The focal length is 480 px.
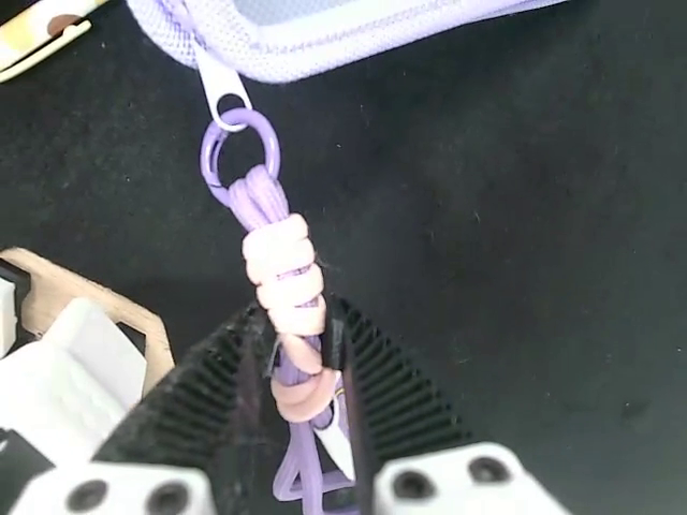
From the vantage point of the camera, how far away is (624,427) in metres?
0.303

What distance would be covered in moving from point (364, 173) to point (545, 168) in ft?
0.305

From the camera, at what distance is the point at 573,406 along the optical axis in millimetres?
289

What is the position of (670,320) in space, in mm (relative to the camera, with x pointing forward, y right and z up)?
(287, 188, -37)

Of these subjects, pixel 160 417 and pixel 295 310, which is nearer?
pixel 160 417

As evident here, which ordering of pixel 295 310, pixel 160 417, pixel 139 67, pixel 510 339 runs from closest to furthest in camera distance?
pixel 160 417
pixel 295 310
pixel 139 67
pixel 510 339

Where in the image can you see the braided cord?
(281, 269)

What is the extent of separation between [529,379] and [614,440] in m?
0.084

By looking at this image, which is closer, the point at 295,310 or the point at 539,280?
the point at 295,310

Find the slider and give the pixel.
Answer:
(222, 90)

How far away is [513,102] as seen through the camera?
22.8 cm

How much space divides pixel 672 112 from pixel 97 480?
288mm

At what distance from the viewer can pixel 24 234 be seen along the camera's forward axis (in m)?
0.197

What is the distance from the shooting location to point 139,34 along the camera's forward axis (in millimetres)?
186

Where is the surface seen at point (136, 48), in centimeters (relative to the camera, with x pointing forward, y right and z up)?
(18.7, -8.3, 8.1)

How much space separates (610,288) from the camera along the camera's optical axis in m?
0.270

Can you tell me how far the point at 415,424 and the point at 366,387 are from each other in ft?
0.051

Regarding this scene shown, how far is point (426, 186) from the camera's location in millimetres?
229

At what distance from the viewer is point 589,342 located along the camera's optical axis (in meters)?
0.278
